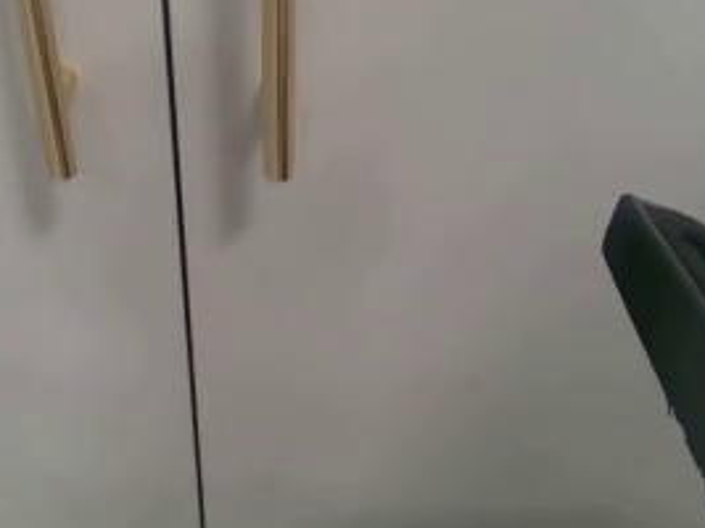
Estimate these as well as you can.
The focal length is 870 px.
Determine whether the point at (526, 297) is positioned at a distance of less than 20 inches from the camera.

Yes

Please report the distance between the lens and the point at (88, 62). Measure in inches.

~11.7 inches

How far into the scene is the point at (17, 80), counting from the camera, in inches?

~11.7 inches

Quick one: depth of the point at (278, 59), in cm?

~28.4 centimetres

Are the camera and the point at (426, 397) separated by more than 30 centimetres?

Yes

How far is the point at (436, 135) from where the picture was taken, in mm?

~337 millimetres

